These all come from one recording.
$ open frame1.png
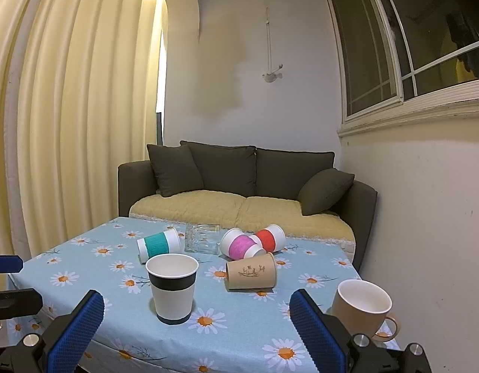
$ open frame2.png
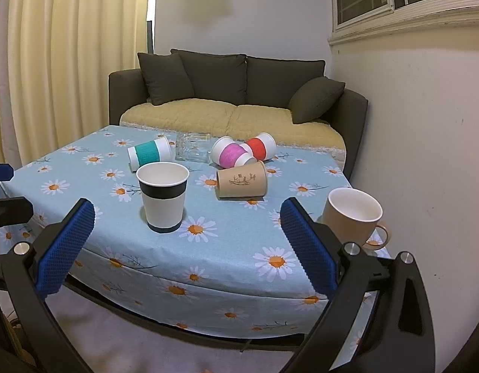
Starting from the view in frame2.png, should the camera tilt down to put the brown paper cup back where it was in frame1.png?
No.
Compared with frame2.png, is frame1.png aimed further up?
Yes.
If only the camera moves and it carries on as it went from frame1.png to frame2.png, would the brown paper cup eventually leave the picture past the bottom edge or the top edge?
The top edge.
